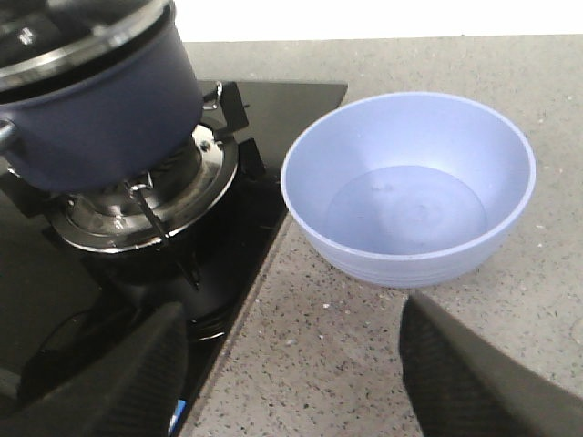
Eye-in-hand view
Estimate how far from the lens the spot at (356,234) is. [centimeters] 31.7 cm
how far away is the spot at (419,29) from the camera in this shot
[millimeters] 511 mm
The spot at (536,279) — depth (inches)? 11.1 in
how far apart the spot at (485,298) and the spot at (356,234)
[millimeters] 92 mm
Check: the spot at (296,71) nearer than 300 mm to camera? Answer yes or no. no
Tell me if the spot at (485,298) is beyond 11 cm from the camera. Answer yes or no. yes
